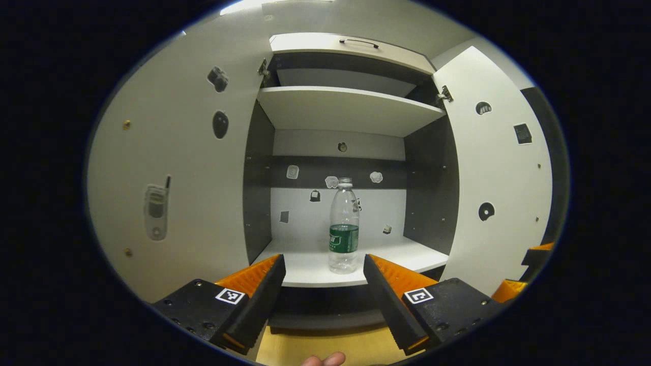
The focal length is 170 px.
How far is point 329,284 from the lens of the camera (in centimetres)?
26.0

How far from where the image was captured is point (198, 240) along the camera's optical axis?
0.120 m

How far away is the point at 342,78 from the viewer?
409 mm

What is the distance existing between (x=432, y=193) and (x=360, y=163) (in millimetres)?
262

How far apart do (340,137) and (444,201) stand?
0.401m

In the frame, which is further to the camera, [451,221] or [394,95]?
[394,95]

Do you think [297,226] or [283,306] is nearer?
[283,306]

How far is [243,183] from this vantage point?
0.952 feet

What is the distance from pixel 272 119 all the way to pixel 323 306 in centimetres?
64.8

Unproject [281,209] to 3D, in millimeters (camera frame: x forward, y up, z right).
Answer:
(511, -89, -142)

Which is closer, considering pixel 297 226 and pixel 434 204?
pixel 434 204

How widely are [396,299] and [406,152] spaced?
0.593 metres

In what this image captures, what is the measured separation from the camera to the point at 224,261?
164 mm

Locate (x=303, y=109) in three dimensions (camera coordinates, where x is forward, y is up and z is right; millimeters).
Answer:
(378, 225, -57)

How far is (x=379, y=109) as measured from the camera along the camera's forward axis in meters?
0.360

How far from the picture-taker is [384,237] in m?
0.546

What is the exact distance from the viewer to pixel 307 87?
288 mm
